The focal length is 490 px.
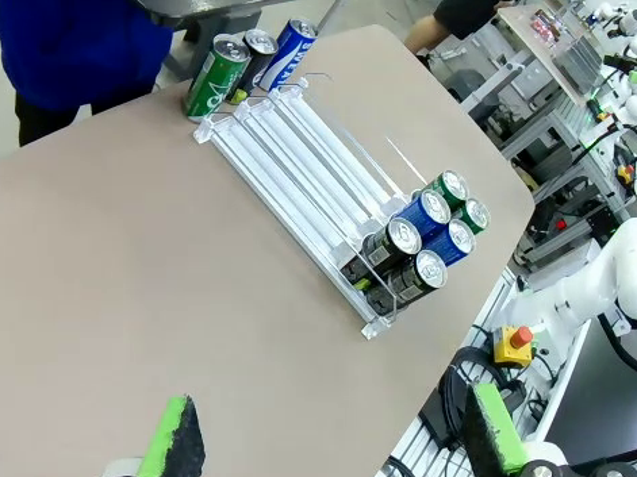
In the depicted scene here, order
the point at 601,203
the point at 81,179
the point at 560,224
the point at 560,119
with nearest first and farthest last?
the point at 81,179, the point at 560,119, the point at 601,203, the point at 560,224

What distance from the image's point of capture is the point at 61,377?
436 millimetres

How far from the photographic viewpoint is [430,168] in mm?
942

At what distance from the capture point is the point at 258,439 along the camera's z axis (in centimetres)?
51.7

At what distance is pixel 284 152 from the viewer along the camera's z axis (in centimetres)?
73.7

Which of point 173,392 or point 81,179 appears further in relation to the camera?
point 81,179

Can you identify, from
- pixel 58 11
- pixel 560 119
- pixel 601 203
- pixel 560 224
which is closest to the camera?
pixel 58 11

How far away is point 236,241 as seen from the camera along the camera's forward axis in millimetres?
626

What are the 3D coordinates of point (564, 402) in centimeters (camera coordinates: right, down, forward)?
(56.9, 36.7, 98.4)

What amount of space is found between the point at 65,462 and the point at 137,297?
20.0 cm

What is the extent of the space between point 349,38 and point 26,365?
0.912 m

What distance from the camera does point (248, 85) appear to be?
2.323 ft

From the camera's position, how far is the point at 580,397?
1015 mm

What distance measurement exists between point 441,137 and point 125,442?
857 millimetres

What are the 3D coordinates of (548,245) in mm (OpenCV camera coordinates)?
(1273, 26, 2515)

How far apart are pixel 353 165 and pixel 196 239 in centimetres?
32.3

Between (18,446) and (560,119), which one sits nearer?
(18,446)

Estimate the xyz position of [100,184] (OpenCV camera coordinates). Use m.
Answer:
(-0.266, -0.069, 0.558)

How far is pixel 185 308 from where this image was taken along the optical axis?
1.790ft

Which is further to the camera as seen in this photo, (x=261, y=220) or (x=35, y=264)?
(x=261, y=220)

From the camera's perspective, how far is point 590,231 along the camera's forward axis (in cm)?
244.1

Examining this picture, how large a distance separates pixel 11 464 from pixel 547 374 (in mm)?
1086
